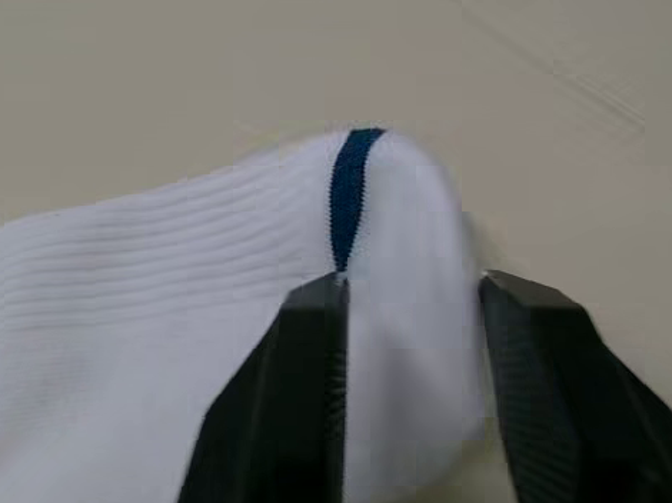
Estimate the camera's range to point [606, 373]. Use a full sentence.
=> The z-distance from the camera to point [606, 373] is 66 millimeters.
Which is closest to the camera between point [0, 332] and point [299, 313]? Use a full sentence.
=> Between point [299, 313] and point [0, 332], the nearer to the camera turns out to be point [299, 313].
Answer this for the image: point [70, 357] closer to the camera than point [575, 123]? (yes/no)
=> yes
